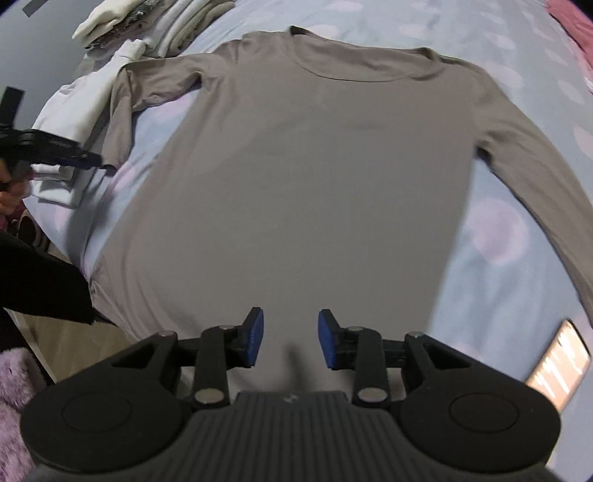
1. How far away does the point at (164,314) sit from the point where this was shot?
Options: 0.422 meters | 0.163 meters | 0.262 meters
0.262 meters
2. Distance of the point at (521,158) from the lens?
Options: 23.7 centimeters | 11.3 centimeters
23.7 centimeters
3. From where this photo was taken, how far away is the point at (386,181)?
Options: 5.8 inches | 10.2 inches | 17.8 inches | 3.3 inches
10.2 inches
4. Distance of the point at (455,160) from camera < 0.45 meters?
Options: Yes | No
Yes
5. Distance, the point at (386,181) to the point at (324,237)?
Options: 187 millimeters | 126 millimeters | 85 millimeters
85 millimeters
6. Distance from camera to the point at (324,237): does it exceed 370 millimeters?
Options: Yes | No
No
